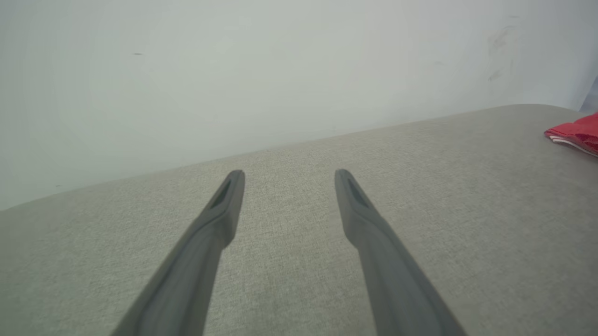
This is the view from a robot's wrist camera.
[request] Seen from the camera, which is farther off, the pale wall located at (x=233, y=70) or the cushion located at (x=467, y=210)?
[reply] The pale wall is the farther one.
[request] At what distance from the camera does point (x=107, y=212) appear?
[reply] Close to 0.272m.
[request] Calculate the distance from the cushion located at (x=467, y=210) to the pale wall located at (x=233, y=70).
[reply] 0.447m or so.
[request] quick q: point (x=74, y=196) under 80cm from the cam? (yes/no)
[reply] Yes
